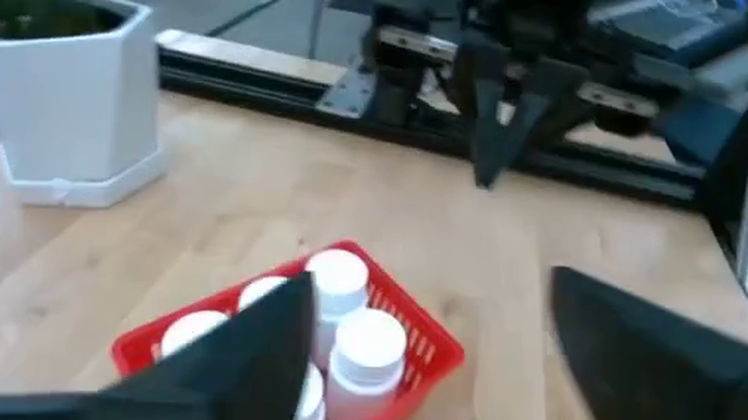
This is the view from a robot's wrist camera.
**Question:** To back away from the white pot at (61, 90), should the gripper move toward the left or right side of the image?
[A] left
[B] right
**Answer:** [B]

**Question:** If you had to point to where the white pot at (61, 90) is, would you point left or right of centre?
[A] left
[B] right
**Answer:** [A]

